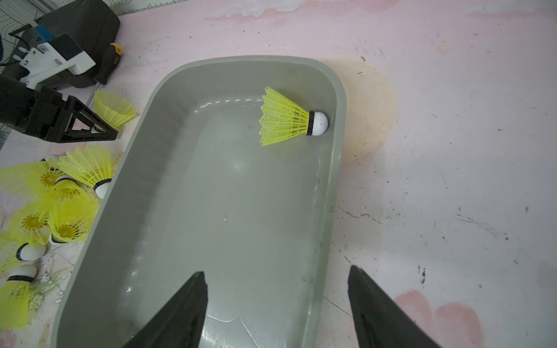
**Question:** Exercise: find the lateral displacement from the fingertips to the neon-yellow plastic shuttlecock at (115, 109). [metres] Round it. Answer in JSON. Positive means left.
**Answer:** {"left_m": 0.30}

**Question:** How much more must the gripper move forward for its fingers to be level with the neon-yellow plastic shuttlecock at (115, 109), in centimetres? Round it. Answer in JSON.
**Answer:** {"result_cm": 30}

